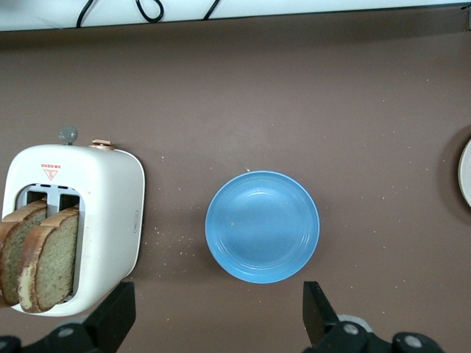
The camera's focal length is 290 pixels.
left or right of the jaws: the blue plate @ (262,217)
Right!

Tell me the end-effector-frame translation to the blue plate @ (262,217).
The fingertips will meet the blue plate @ (262,217) after a gripper-frame move of 5 centimetres right, 4 centimetres down and 35 centimetres forward.

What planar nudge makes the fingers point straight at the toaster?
17 centimetres left and 5 centimetres up in the tool frame.

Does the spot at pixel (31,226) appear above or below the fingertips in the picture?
The spot at pixel (31,226) appears above the fingertips in the picture.

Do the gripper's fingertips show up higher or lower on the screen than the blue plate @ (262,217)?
In the image, the gripper's fingertips appear lower than the blue plate @ (262,217).

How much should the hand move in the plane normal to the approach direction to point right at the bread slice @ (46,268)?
The sideways and vertical offset from the gripper's axis to the bread slice @ (46,268) is 20 centimetres left and 5 centimetres down.

